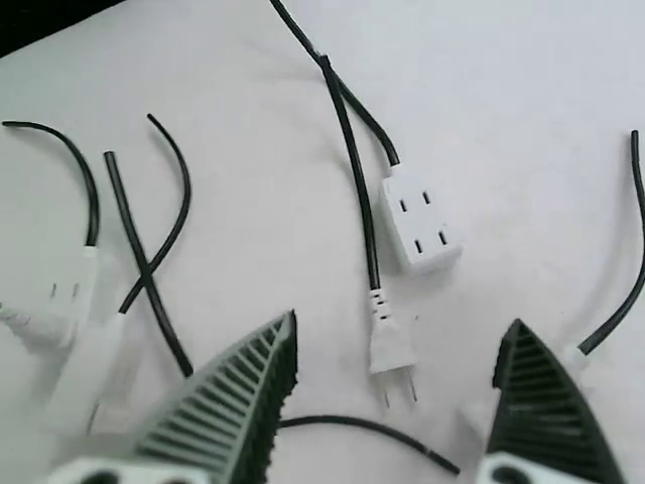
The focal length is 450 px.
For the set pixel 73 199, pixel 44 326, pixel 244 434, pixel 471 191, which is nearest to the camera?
pixel 244 434

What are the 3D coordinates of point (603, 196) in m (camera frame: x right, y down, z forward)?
(0.144, -0.024, 0.235)

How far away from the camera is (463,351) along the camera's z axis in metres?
0.219

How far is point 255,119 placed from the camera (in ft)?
0.896

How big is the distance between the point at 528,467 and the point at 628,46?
276mm

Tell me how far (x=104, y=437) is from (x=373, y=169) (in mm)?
192

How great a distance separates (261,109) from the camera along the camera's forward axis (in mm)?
275

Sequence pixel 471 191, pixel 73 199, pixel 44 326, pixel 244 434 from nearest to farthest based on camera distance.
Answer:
pixel 244 434, pixel 44 326, pixel 471 191, pixel 73 199

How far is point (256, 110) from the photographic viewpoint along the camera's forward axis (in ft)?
0.903

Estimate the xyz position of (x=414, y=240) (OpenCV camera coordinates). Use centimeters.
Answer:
(4.3, -0.2, 21.4)

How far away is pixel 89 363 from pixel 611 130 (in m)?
0.289

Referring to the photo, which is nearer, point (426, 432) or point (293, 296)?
point (426, 432)

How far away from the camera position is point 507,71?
0.263 meters

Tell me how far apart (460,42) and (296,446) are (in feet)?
0.793

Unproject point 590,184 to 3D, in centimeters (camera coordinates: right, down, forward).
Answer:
(13.9, -3.1, 23.7)

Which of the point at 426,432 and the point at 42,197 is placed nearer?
the point at 426,432

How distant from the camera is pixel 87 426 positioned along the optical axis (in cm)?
20.2

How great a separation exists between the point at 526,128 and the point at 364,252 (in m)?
0.113

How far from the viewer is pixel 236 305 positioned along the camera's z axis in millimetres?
239

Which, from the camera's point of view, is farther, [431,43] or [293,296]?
[431,43]

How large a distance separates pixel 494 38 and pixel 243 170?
6.61 inches

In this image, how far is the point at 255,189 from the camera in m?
0.259

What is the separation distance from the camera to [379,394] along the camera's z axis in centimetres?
21.7
